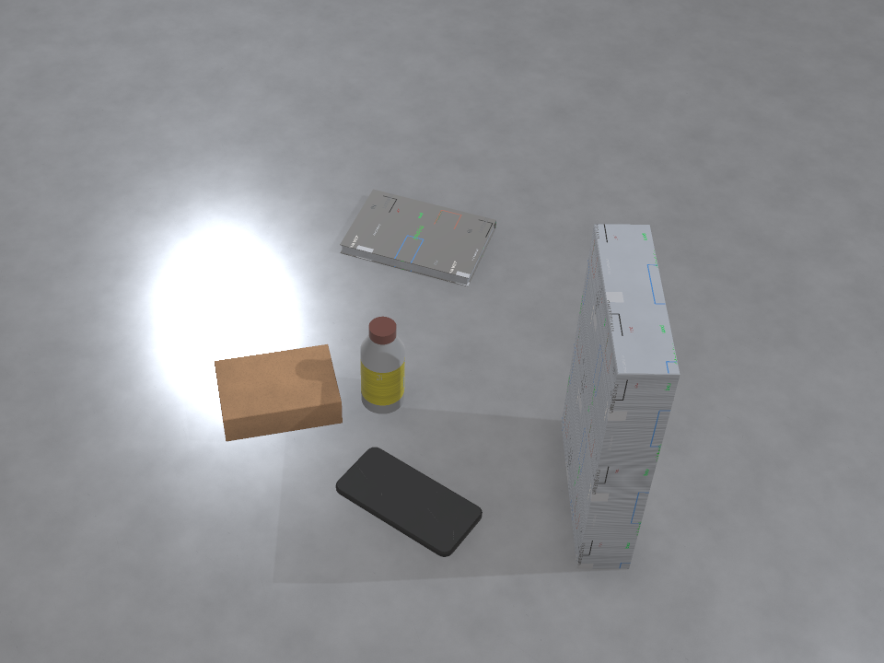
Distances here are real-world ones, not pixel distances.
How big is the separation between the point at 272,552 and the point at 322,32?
961 mm

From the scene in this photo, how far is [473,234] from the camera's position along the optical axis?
1589mm

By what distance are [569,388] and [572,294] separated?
0.237 metres

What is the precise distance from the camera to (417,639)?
1.200m

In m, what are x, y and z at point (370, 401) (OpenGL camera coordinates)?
(-0.080, -0.078, -1.384)

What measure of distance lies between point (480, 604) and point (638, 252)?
0.385 metres

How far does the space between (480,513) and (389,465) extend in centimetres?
11.5

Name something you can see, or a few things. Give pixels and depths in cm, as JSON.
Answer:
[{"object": "phone", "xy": [409, 501], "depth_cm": 130.3}, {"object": "bottle", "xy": [382, 367], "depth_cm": 133.8}]

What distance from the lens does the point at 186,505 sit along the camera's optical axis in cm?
129.9

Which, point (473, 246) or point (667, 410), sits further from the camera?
point (473, 246)

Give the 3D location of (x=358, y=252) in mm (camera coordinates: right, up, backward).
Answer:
(-106, 101, -1568)

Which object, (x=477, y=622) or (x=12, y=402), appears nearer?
(x=477, y=622)

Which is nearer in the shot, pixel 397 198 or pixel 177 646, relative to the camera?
pixel 177 646

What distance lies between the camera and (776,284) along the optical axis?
5.136 ft

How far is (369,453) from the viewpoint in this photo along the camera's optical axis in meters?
1.345

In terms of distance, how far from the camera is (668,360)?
105.5 cm

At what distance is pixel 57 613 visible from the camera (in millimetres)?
1206

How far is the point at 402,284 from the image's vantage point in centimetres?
154.1
